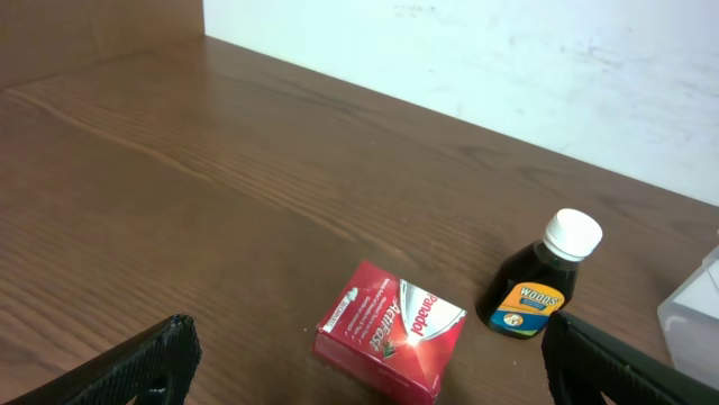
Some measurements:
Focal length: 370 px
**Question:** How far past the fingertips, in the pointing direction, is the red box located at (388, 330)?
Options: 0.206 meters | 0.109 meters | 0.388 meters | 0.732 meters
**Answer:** 0.109 meters

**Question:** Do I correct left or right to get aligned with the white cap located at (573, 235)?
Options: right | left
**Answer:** right

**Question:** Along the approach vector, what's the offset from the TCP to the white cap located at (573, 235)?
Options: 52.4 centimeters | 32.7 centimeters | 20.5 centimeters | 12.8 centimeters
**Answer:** 12.8 centimeters

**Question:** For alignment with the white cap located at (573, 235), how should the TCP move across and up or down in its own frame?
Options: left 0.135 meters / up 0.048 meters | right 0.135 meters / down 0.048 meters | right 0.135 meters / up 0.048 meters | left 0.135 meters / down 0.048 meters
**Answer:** right 0.135 meters / down 0.048 meters

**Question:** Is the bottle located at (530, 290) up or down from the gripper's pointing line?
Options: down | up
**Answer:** down

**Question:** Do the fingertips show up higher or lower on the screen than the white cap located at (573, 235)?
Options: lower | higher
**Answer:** lower

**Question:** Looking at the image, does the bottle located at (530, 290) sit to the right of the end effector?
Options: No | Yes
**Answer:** Yes

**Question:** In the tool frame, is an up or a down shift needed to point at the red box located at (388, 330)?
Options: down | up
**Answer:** down

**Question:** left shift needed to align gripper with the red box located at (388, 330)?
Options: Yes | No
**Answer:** No

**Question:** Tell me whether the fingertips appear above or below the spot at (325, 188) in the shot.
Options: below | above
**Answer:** below

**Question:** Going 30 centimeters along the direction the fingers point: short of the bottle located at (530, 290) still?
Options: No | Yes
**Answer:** No

